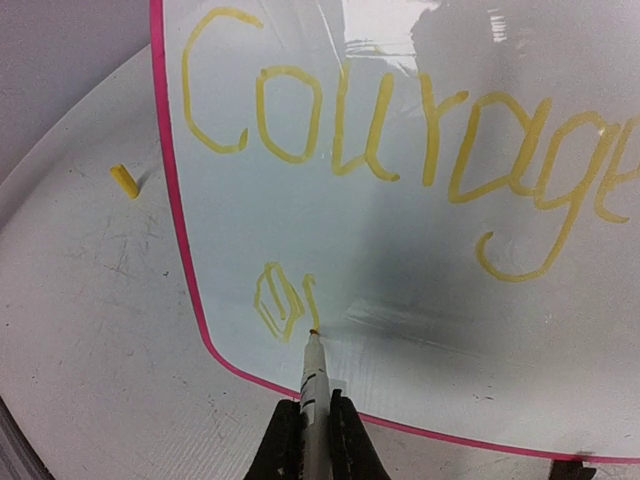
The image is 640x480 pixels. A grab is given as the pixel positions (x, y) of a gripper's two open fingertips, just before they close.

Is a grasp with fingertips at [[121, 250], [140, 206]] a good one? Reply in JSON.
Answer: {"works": false, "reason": "misses"}

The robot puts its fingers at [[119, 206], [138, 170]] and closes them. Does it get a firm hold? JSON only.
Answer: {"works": true}

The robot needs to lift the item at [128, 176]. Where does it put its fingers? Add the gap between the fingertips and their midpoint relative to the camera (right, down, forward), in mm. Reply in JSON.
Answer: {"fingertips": [[109, 193], [153, 185]], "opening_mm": 57, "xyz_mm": [-183, -53, 312]}

